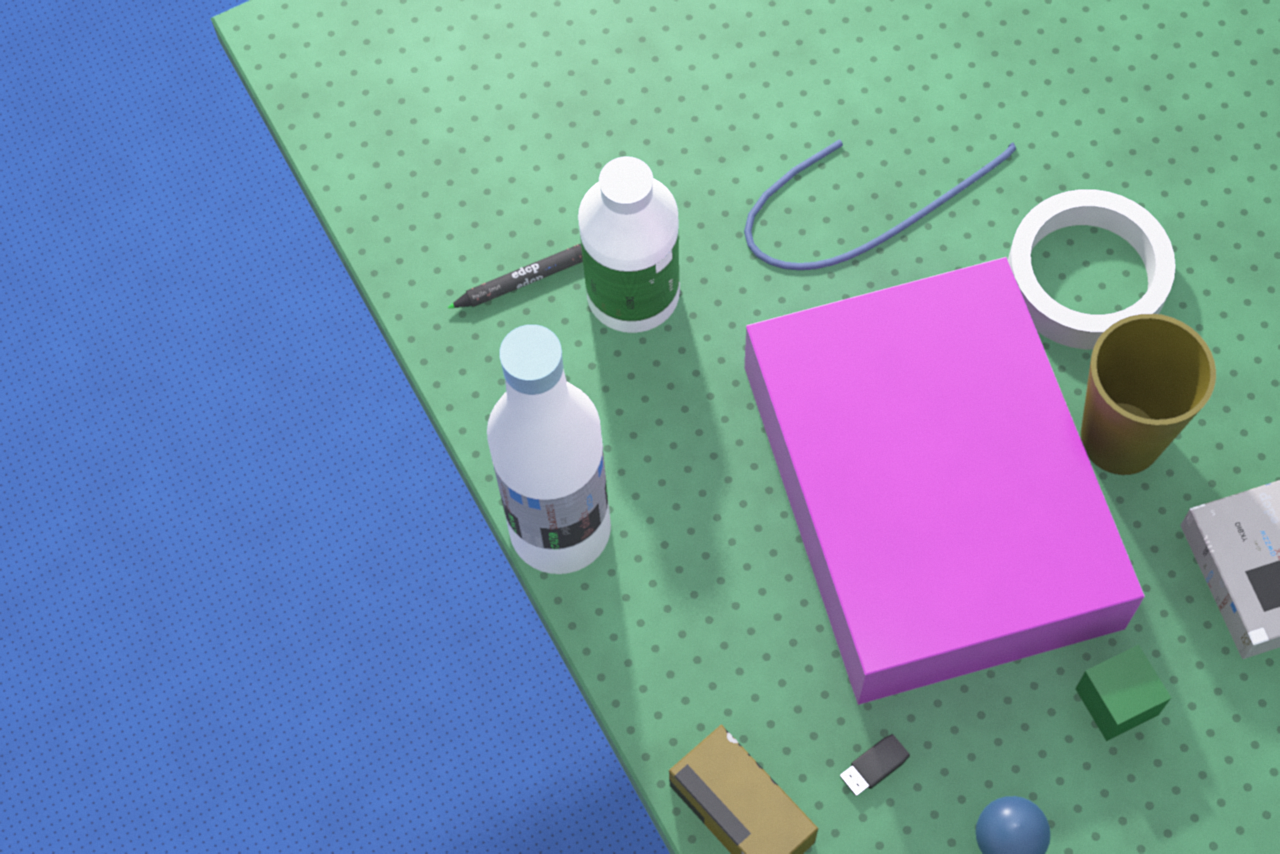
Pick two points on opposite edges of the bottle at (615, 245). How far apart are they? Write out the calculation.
Actual size ≈ 5.6 cm
Endpoints: (581, 247), (678, 242)
Size in pixels = √((678 − 581)² + (247 − 242)²) = 97 px
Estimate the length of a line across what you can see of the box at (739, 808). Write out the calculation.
Actual size ≈ 4.2 cm
Endpoints: (713, 833), (771, 779)
Size in pixels = √((771 − 713)² + (833 − 779)²) = 79 px
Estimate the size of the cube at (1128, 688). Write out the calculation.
Actual size ≈ 4.3 cm
Endpoints: (1089, 712), (1155, 673)
Size in pixels = √((1155 − 1089)² + (712 − 673)²) = 77 px
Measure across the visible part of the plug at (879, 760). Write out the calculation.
Actual size ≈ 3.9 cm
Endpoints: (847, 786), (901, 744)
Size in pixels = √((901 − 847)² + (786 − 744)²) = 68 px
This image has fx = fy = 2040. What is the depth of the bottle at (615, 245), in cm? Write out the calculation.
Distance = focal length × actual size / size in pixels = 2040 × 5.6 / 97 = 117.8 cm
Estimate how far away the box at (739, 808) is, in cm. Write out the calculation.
Distance = focal length × actual size / size in pixels = 2040 × 4.2 / 79 = 108.5 cm
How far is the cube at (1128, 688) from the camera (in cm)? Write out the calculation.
Distance = focal length × actual size / size in pixels = 2040 × 4.3 / 77 = 113.9 cm
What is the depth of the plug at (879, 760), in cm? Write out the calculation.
Distance = focal length × actual size / size in pixels = 2040 × 3.9 / 68 = 117.0 cm
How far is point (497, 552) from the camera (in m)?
2.016
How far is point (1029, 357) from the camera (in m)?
1.178
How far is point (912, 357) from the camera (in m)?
1.180
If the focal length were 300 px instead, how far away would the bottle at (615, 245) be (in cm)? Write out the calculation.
Distance = focal length × actual size / size in pixels = 300 × 5.6 / 97 = 17.3 cm
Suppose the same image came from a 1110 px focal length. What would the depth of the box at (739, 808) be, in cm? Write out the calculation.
Distance = focal length × actual size / size in pixels = 1110 × 4.2 / 79 = 59.0 cm
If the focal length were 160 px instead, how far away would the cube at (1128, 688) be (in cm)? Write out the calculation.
Distance = focal length × actual size / size in pixels = 160 × 4.3 / 77 = 8.9 cm
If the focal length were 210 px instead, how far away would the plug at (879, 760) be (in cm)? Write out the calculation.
Distance = focal length × actual size / size in pixels = 210 × 3.9 / 68 = 12.0 cm
